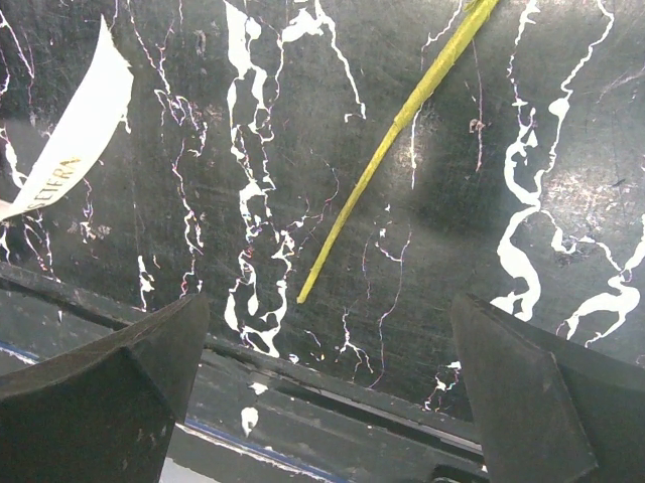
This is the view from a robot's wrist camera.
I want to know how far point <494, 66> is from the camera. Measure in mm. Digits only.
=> 172
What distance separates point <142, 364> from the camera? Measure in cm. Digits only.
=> 9.9
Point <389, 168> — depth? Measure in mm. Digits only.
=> 203
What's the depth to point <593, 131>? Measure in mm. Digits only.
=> 169
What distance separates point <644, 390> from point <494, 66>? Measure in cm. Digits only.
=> 14.7
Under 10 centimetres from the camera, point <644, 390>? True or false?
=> True.
